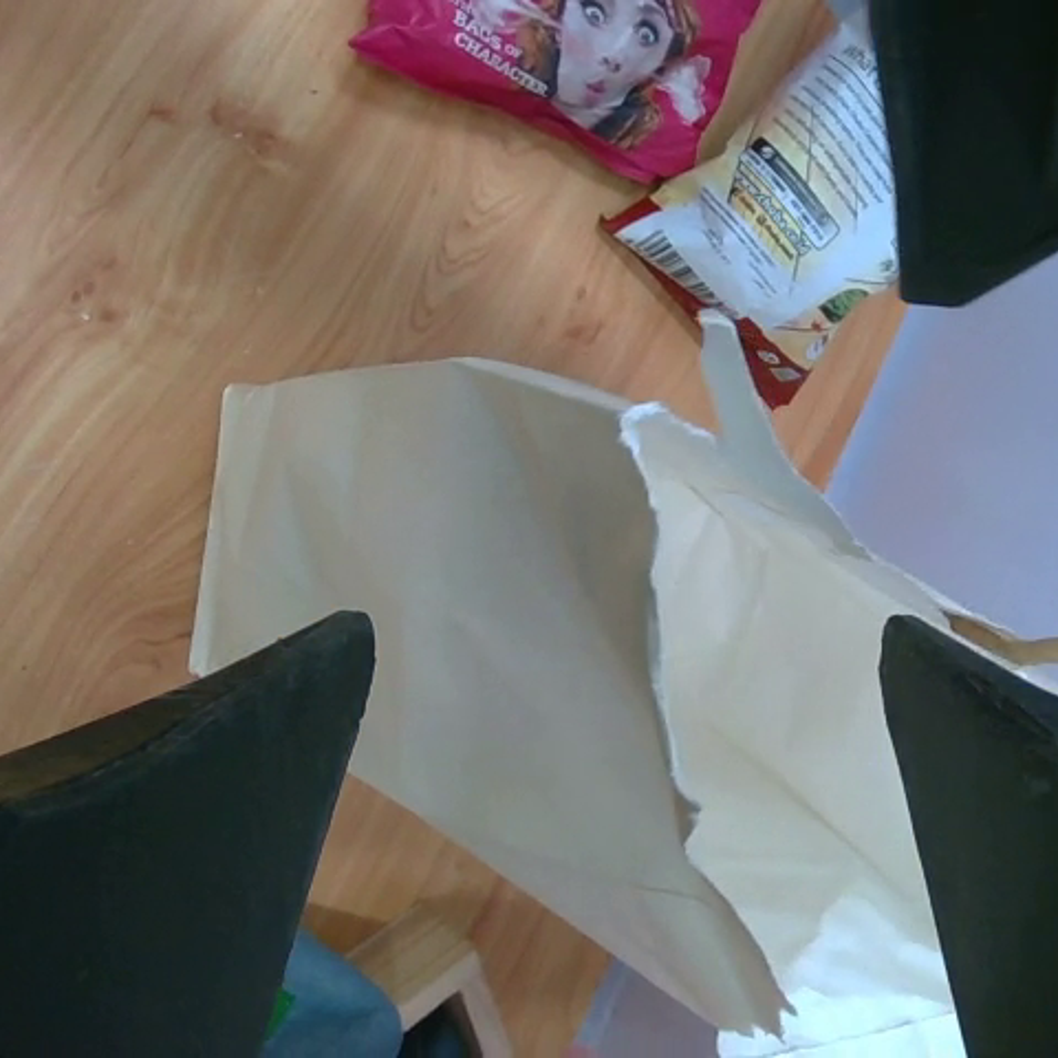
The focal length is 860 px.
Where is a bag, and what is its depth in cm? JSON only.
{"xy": [776, 232], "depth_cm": 44.5}
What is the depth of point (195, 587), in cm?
35.2
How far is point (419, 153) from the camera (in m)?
0.39
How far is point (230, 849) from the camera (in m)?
0.10
